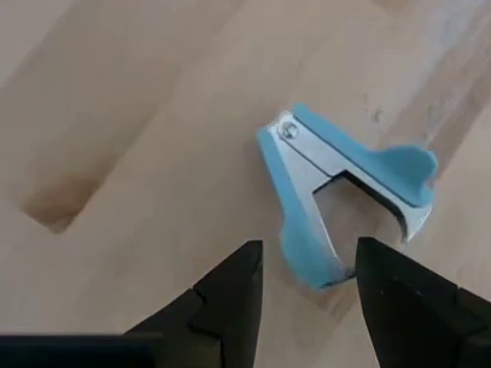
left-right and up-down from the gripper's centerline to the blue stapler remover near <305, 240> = left 1 millimeter / up 3 millimeters
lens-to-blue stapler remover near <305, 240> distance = 111 millimeters
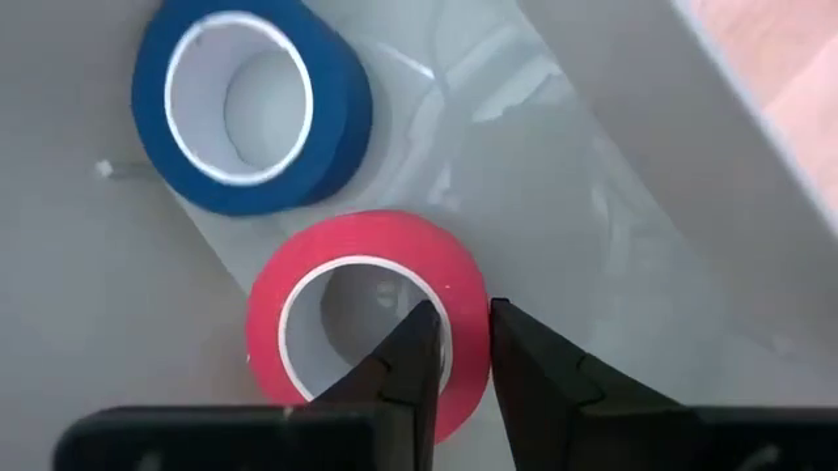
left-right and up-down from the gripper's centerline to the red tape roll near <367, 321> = left 28 millimeters / down 15 millimeters
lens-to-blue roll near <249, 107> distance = 132 millimeters
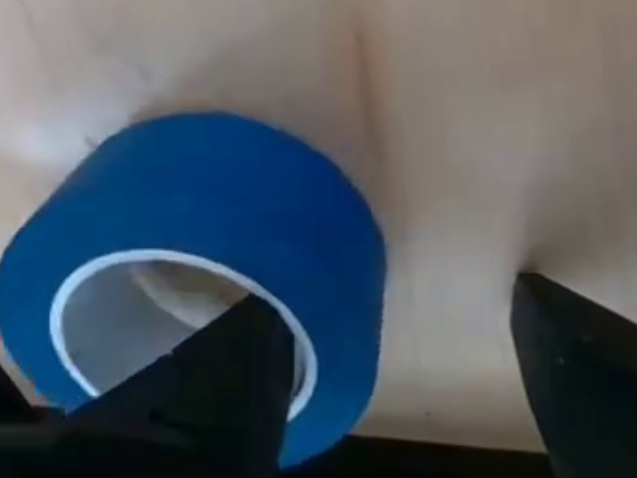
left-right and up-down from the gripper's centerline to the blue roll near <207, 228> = left 29 millimeters / up 21 millimeters
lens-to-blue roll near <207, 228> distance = 85 millimeters
